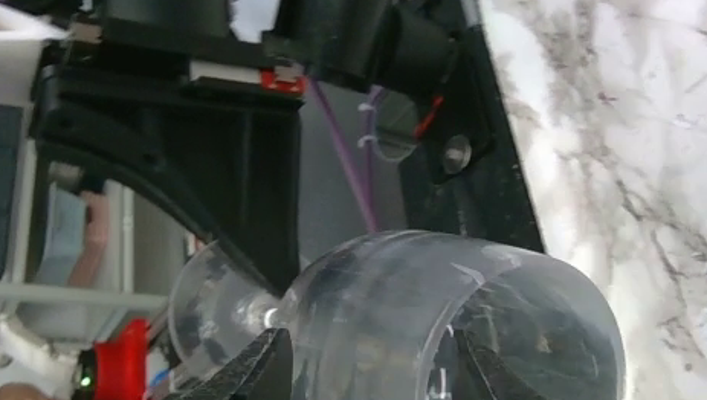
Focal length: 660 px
> Compute the depth of the surface at (63, 216) in camera coordinates. [millimetres]
2163 mm
> Does the surface at (382, 46) sit beyond the 1000 mm mark from the camera?
no
> What is the distance between the camera and the surface at (550, 100)? [millimetres]
452 mm
> Depth-wise, the surface at (58, 122) or the surface at (658, 130): which comes first?
the surface at (58, 122)
> Distance from camera to the surface at (478, 199): does it exceed 800 mm?
no
> How far off is the surface at (301, 90) from whoever took this picture? [millimetres]
292 mm
> Straight-line distance, the surface at (382, 46) to the surface at (550, 100)? [millimetres]
128 mm
> Any idea how far the surface at (301, 90) is from the surface at (658, 130)? [millimetres]
214 mm
